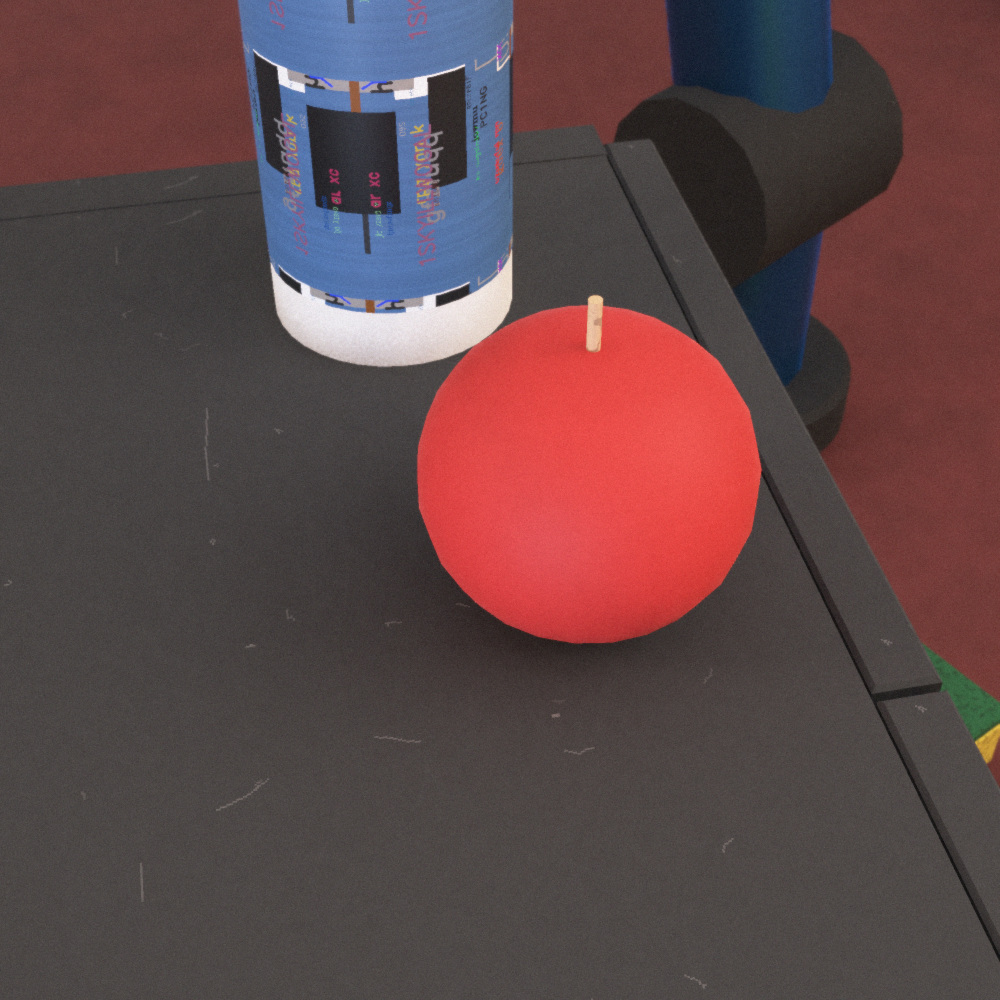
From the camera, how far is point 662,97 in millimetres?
717

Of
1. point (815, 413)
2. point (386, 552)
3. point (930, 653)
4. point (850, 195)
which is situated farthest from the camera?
point (815, 413)

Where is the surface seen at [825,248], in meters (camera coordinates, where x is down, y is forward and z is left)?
(-0.158, 0.981, -0.204)

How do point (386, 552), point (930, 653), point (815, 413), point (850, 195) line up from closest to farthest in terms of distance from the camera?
point (386, 552) < point (930, 653) < point (850, 195) < point (815, 413)

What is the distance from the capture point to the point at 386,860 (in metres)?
0.26

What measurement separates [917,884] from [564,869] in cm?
5.8

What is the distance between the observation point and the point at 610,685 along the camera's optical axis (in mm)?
290

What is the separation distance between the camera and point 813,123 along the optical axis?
71.8cm

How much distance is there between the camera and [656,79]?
3.750 ft

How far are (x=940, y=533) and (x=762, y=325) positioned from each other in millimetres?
139

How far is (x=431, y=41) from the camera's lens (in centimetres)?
30.9

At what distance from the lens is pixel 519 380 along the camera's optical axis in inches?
10.49

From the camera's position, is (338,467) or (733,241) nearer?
(338,467)

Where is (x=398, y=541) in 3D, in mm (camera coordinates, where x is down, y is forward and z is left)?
(8, 318, 21)

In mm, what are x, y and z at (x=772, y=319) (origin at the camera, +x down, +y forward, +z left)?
(-91, 784, -137)

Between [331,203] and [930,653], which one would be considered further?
[930,653]

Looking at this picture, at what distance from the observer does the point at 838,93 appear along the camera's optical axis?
729 millimetres

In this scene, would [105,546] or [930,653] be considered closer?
[105,546]

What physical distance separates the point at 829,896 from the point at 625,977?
0.122 feet

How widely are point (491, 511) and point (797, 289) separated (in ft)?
1.80

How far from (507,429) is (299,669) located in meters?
0.07

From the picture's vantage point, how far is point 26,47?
1.18m

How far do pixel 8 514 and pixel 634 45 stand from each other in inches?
37.31
